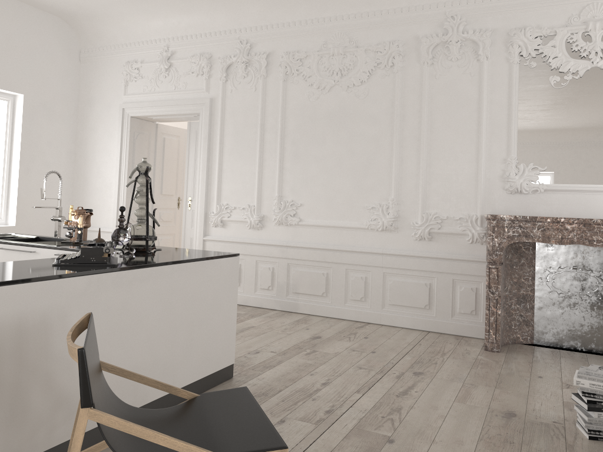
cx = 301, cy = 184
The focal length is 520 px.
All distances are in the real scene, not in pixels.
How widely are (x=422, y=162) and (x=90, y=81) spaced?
5102mm

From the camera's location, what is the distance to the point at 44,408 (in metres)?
2.32

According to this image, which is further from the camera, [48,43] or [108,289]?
[48,43]

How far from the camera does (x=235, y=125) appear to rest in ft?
21.6

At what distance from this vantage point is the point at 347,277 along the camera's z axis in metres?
5.82

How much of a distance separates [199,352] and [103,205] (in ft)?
15.5

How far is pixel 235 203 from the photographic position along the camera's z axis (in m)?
6.51

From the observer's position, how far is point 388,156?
5698 millimetres

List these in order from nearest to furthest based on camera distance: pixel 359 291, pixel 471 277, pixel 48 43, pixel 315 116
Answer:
pixel 471 277, pixel 359 291, pixel 315 116, pixel 48 43

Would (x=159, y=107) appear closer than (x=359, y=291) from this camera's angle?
No

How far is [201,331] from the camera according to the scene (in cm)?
336

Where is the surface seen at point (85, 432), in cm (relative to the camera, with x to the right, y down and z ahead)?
(-105, 121, 254)

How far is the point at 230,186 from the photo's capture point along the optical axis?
21.5ft

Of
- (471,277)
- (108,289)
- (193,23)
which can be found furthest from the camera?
(193,23)

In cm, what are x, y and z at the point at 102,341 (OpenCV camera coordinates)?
(-100, 79, 262)

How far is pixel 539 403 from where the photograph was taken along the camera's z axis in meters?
3.46

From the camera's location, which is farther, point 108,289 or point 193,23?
point 193,23

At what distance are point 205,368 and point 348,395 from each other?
0.97 meters

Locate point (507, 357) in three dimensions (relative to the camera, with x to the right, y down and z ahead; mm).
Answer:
(1802, 1512, 4544)

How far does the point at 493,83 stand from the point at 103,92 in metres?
5.38

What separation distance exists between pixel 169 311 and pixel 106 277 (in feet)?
1.87

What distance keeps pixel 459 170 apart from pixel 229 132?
2.88m

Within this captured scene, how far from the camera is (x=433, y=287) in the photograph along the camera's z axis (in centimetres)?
541
